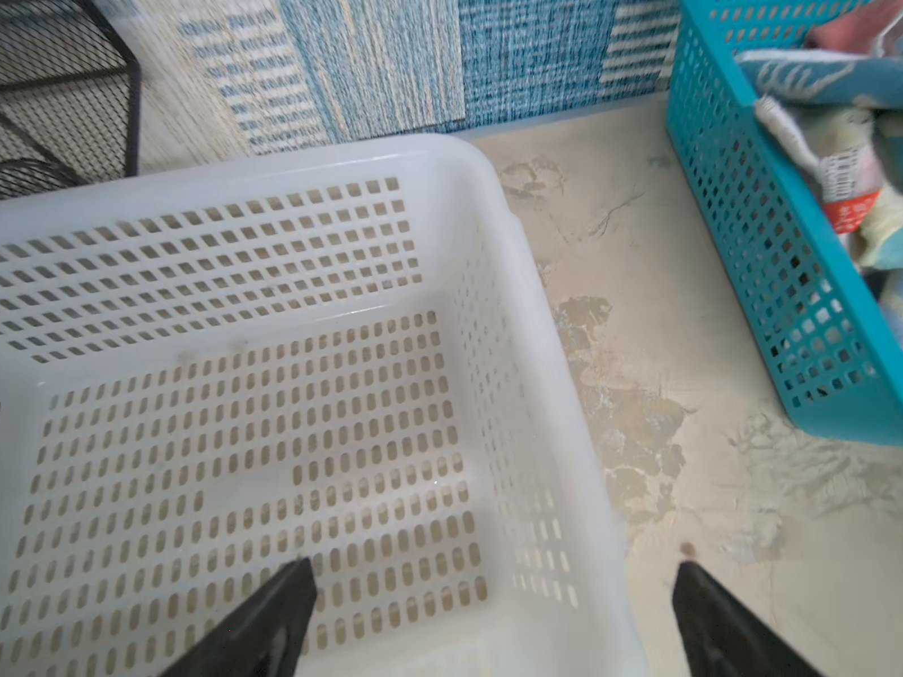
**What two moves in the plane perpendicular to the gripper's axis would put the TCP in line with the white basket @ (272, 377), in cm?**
14.8 cm to the left, 5.7 cm down

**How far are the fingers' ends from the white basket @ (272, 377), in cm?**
22.3 cm

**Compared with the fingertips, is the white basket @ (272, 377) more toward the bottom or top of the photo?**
top

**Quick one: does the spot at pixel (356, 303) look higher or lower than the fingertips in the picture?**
higher

